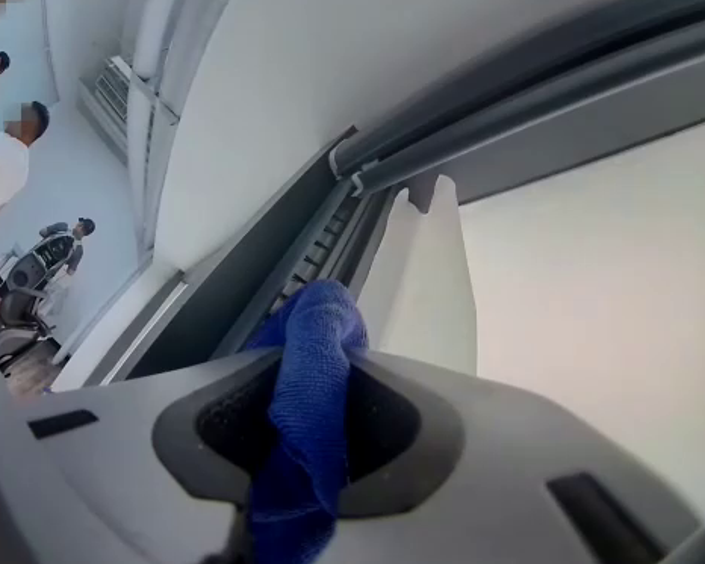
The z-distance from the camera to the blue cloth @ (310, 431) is 80 mm.
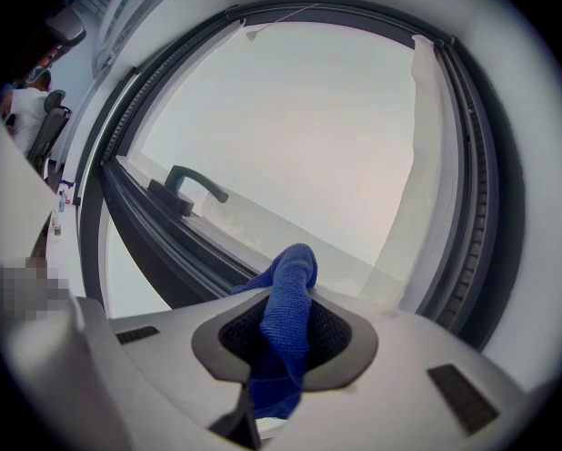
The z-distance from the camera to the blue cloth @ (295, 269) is 100 mm.
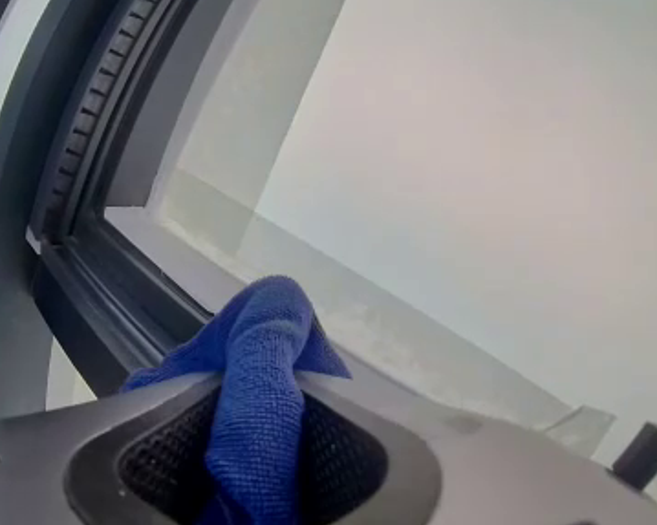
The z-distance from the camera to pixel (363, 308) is 169 mm.
